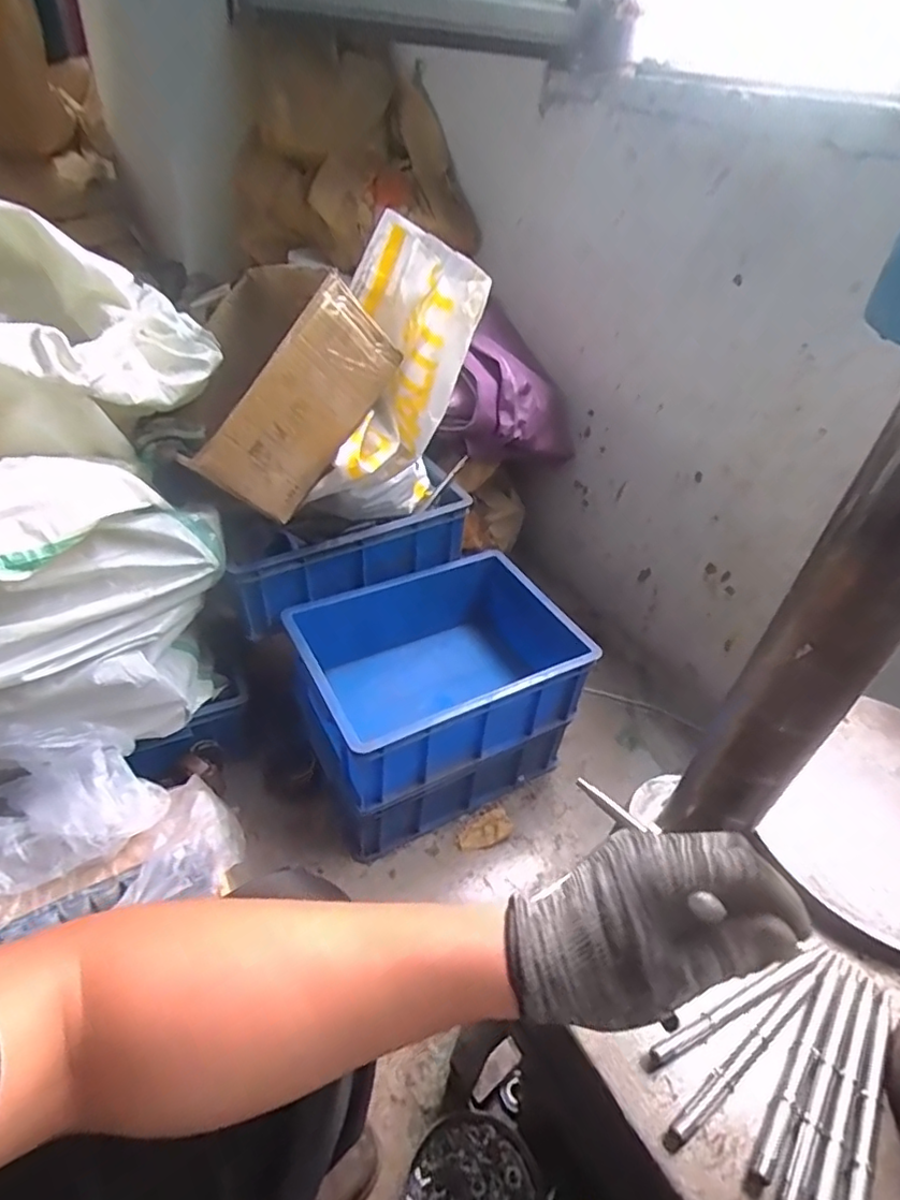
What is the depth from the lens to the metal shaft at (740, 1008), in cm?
44.1
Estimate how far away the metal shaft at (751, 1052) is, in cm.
42.5
